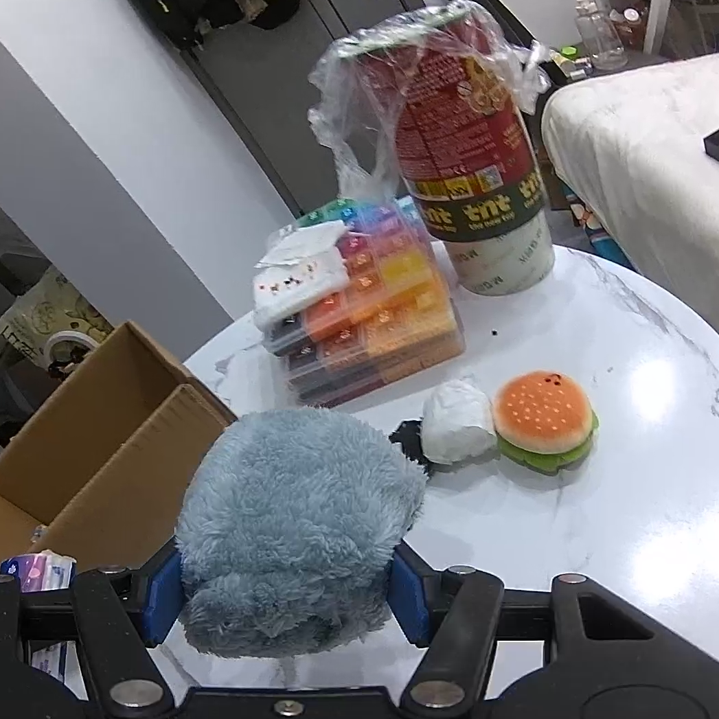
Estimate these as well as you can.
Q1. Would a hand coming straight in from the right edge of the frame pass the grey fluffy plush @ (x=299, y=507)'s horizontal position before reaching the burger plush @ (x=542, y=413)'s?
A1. no

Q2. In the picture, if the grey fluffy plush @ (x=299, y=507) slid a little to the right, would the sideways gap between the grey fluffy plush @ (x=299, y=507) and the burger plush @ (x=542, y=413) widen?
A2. no

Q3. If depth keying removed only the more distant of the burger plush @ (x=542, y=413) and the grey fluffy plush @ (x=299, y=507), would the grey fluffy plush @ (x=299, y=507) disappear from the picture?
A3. no

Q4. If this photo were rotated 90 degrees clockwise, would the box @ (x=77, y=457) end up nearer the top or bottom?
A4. top

